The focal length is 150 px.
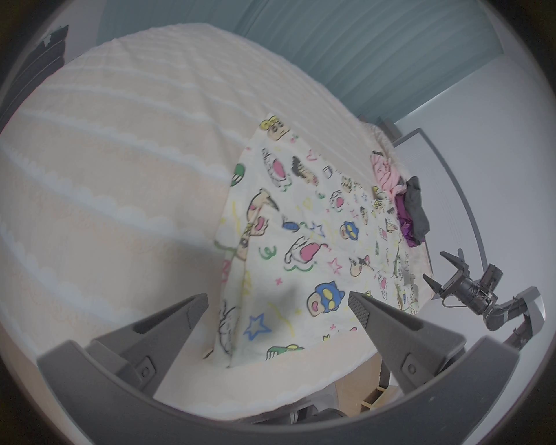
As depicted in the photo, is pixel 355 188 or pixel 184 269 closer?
pixel 184 269

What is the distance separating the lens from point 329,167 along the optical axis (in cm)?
30.9

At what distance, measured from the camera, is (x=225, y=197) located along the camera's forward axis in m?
0.152

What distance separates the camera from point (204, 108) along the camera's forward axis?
17.5cm

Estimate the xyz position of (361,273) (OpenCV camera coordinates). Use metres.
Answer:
(0.139, 0.083, 0.220)

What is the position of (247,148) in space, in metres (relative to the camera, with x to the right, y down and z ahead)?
(-0.042, -0.103, 0.193)

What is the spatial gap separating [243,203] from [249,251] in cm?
5.3

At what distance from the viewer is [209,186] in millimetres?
146

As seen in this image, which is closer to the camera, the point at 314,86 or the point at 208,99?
the point at 208,99

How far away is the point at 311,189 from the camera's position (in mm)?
238

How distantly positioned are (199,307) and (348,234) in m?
0.251

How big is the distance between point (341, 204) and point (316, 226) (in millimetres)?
105

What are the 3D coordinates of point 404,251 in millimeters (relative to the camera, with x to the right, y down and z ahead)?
(421, 97, 401)

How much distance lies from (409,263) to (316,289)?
1.953ft

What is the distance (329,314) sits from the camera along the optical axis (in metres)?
0.153

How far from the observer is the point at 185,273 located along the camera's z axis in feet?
0.351

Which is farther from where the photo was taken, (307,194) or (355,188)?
(355,188)

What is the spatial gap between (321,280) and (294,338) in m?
0.070

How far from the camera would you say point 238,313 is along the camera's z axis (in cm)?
10.7

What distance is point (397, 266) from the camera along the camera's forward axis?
1.166 feet

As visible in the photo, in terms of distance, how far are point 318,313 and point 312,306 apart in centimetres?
1.3

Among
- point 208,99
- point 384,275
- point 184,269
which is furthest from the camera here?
point 384,275

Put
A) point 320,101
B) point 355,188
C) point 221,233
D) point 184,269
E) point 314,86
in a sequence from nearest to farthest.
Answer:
point 184,269 → point 221,233 → point 355,188 → point 320,101 → point 314,86
